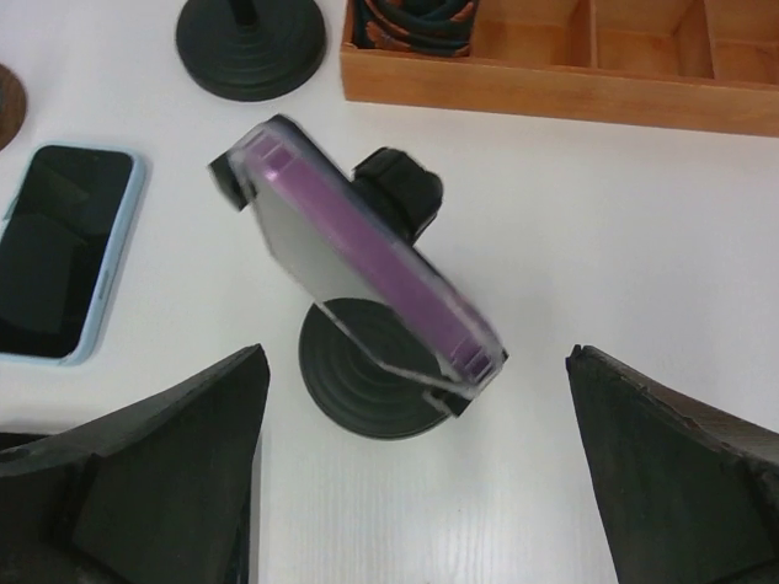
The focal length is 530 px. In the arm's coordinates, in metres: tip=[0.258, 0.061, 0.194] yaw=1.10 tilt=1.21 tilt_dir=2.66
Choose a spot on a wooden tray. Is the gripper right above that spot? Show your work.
Wooden tray: at (581, 98)
Going straight down, the gripper lands at: (417, 356)
Offset right in the image: about 0.120 m
Offset up in the image: about 0.223 m
Image right, in the arm's axes = (cos(yaw), sin(yaw)) = (cos(1.10), sin(1.10)) = (0.454, 0.891)
Image up, in the arm's axes = (-sin(yaw), cos(yaw)) = (-0.891, 0.454)
Move = offset right * image right + offset up * image up = 0.120 * (0.454, 0.891) + 0.223 * (-0.891, 0.454) = (-0.144, 0.208) m
Goal = tip + move = (0.258, 0.061) + (-0.144, 0.208) = (0.114, 0.269) m
Distance to move = sqrt((-0.144)^2 + 0.208^2) = 0.253 m
Lined up (within 0.02 m)? 0.253 >= 0.02, so no
